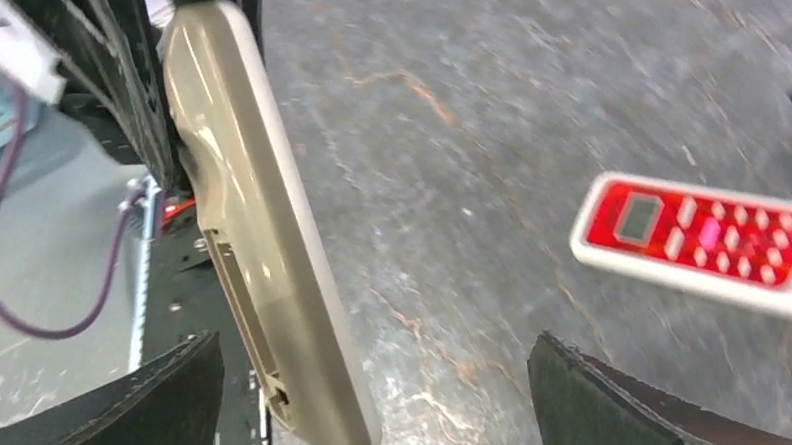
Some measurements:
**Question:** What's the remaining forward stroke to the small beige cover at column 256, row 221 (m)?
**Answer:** I'd say 0.018 meters.

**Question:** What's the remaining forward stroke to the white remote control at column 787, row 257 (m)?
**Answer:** I'd say 0.089 meters.

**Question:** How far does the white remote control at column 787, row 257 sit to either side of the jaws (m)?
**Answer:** Close to 0.189 meters to the right.

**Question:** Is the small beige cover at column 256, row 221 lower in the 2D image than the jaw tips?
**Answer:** No.

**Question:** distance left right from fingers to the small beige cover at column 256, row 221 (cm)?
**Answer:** Around 3.0 centimeters to the left.

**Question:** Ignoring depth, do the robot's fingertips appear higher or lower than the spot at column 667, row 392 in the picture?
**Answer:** In the picture, the robot's fingertips appear higher than the spot at column 667, row 392.

